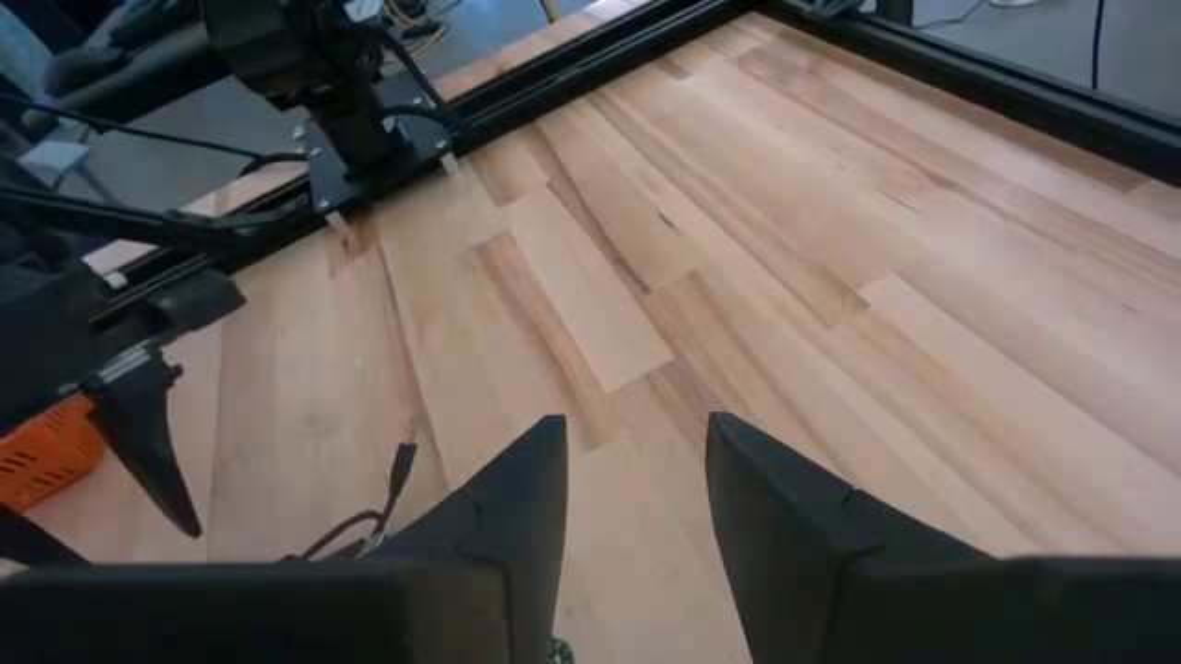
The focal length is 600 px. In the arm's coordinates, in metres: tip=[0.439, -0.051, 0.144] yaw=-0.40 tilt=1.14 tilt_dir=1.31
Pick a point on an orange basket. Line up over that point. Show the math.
Orange basket: pixel (50, 450)
Where the gripper would land: below the picture
Offset right in the picture ~ -0.391 m
Offset up in the picture ~ 0.141 m
Picture right, in the arm's axes = (cos(yaw), sin(yaw)) = (cos(-0.40), sin(-0.40)) = (0.921, -0.389)
Picture up, in the arm's axes = (-sin(yaw), cos(yaw)) = (0.389, 0.921)
Move = offset right * picture right + offset up * picture up = -0.391 * (0.921, -0.389) + 0.141 * (0.389, 0.921) = (-0.305, 0.282) m
New position = tip + move = (0.439, -0.051) + (-0.305, 0.282) = (0.134, 0.231) m
Length of the move = sqrt((-0.305)**2 + 0.282**2) = 0.415 m
Lined up to begin with (within 0.02 m)? 0.415 >= 0.02, so no
